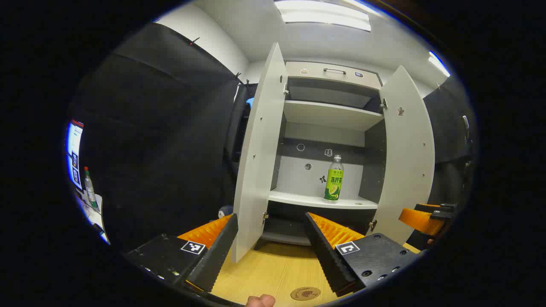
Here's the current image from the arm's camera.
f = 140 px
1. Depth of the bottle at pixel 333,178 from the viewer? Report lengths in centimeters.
46 cm from the camera.
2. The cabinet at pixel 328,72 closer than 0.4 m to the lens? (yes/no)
No.
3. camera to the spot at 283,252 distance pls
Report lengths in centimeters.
The depth is 48 cm.
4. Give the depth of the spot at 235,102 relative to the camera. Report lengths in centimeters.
About 114 cm.
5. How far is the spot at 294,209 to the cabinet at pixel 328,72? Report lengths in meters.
Estimated: 0.82 m.
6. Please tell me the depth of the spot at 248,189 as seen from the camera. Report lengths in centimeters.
It's 27 cm away.
